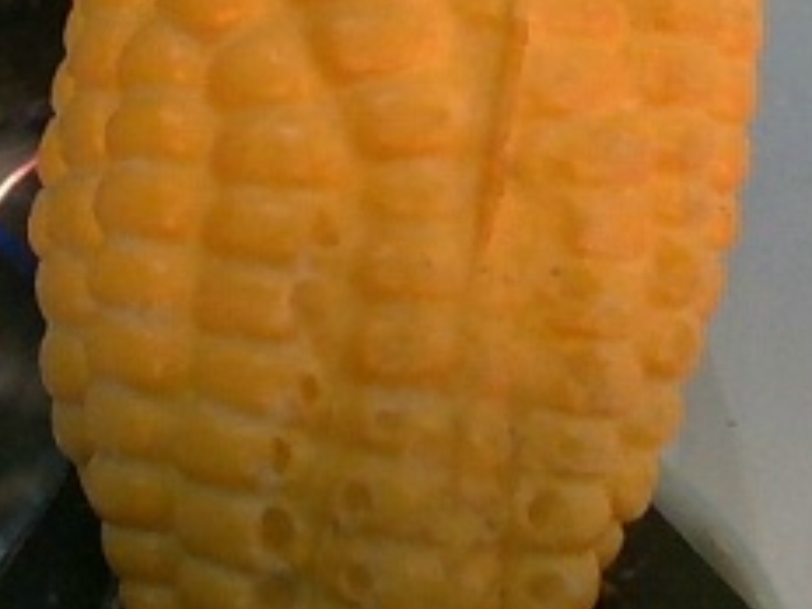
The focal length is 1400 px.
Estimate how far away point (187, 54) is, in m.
0.08
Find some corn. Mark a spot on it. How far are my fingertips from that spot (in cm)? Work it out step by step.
Where the fingertips would meet: pixel (323, 435), depth ≈ 10.0 cm
Corn: pixel (407, 141), depth ≈ 7.0 cm
Ahead = object depth - fingertip depth = 7.0 - 10.0 = -3.0 cm
Right of the fingertips ≈ 0.2 cm
Down from the fingertips ≈ -2.2 cm
Distance = sqrt(ahead^2 + right^2 + down^2) = sqrt((-3.0)^2 + 0.2^2 + (-2.2)^2) = 3.7 cm
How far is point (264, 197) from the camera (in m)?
0.07
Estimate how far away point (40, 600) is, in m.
0.07
